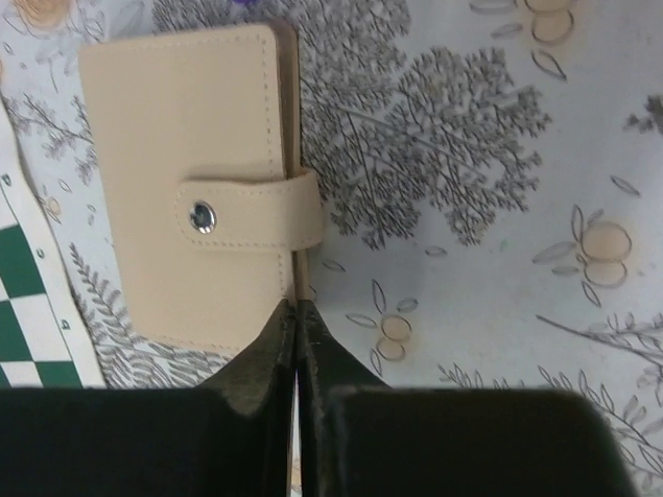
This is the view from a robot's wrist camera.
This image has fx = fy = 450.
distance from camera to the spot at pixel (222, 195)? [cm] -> 13.1
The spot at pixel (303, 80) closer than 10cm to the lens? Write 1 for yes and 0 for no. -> 0
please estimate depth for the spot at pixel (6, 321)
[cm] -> 23.8
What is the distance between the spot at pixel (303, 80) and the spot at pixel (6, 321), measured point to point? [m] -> 0.222
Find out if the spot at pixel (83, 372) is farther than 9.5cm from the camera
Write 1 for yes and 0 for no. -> 1
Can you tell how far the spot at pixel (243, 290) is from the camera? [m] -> 0.144
